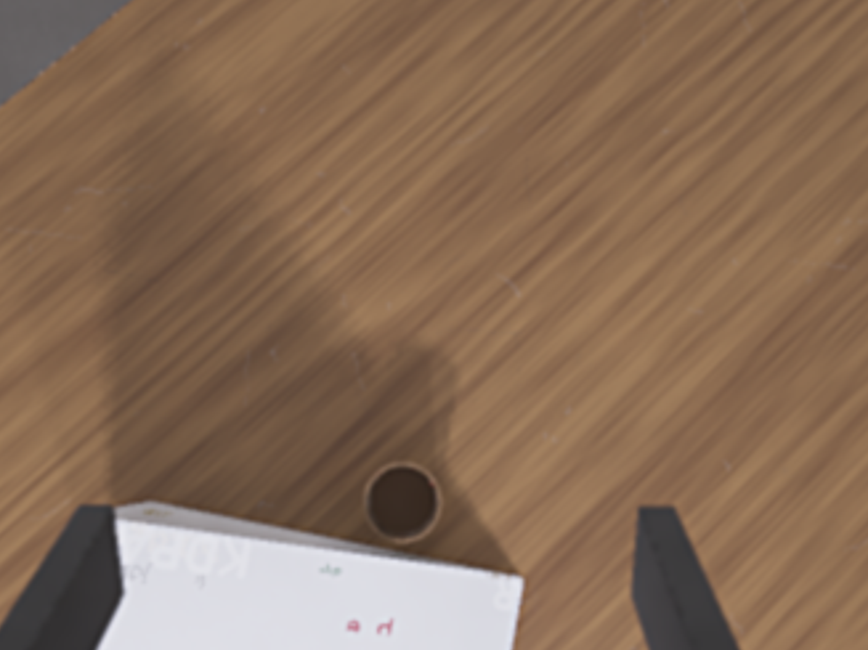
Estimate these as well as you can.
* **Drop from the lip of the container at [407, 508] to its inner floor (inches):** 1.1 in
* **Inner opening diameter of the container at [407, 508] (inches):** 1.3 in
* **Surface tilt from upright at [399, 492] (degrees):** 90°
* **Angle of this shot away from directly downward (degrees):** 8°
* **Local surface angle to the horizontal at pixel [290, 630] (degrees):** 29°
